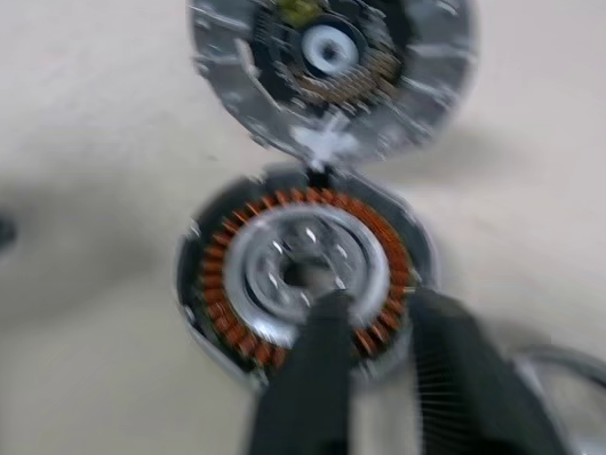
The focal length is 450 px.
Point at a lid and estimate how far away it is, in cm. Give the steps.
Pixel: (340, 70)
Opposite edges: (200, 73), (469, 73)
Size in pixels = 469 - 200 = 269 px
Real size ≈ 9.3 cm
Depth = focal length × real size / size in pixels = 450 × 9.3 / 269 = 15.6 cm
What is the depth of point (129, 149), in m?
0.229
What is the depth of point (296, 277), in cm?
17.1
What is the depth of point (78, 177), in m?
0.219
